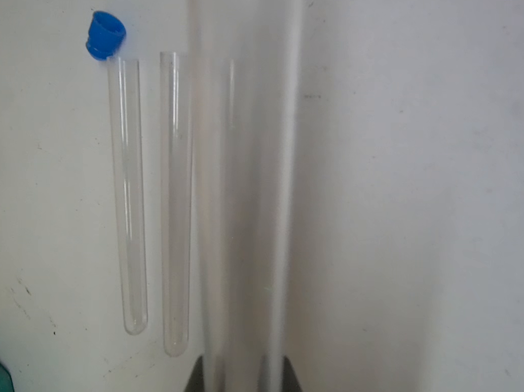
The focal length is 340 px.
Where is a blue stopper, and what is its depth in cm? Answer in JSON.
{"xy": [108, 32], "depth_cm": 17.4}
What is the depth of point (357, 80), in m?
0.120
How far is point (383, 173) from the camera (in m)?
0.120
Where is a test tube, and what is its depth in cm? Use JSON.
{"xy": [175, 89], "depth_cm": 16.4}
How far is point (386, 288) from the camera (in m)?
0.126
